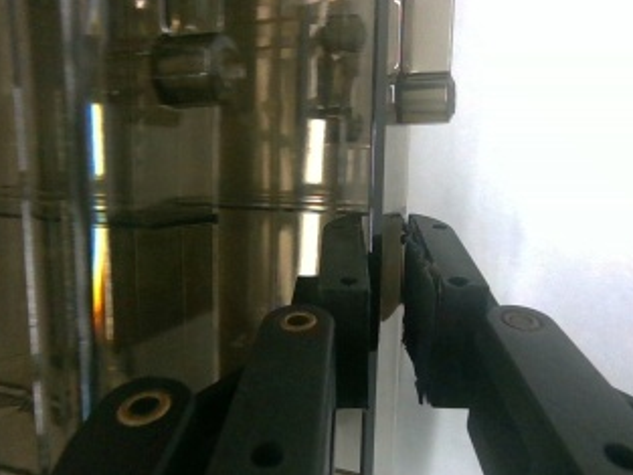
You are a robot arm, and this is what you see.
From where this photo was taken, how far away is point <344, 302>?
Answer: The camera is separated from point <344, 302> by 0.076 m.
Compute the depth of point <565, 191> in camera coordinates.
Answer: The distance from the camera to point <565, 191> comes out to 0.126 m.
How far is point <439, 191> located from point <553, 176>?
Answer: Measured point to point, point <439, 191> and point <553, 176> are 0.033 m apart.
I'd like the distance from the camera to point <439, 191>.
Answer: The distance from the camera to point <439, 191> comes out to 0.139 m.
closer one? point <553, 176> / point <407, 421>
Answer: Of point <553, 176> and point <407, 421>, the one in front from the camera's view is point <553, 176>.
